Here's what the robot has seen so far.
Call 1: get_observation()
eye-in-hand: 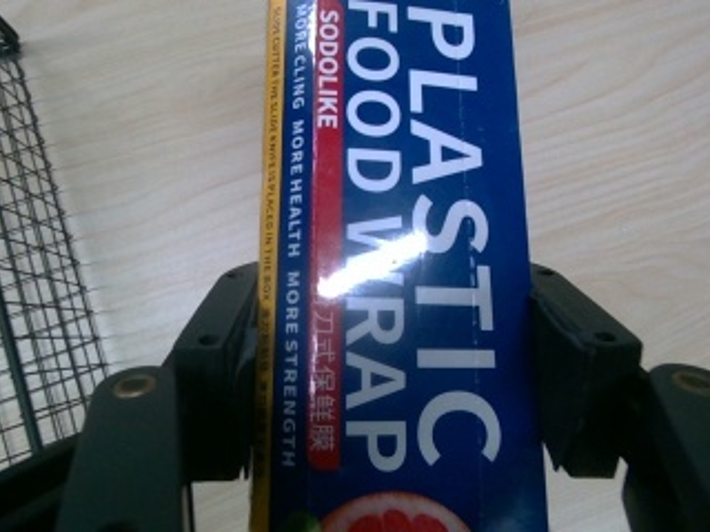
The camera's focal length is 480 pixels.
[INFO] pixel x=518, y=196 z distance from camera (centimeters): 9.6
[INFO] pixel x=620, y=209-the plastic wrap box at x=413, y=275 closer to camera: plastic wrap box at x=413, y=275
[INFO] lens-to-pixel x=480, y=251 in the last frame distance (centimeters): 9.2
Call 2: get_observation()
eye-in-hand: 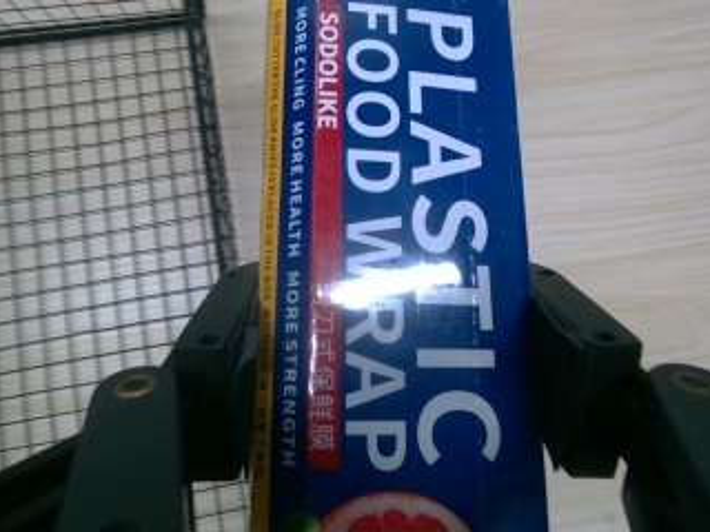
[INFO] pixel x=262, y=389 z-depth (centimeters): 8.3
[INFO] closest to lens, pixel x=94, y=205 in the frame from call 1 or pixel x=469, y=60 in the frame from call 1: pixel x=469, y=60 in the frame from call 1
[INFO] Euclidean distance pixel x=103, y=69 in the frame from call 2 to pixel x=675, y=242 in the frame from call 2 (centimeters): 35.2
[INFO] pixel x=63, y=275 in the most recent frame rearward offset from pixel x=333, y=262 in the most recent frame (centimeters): 16.7
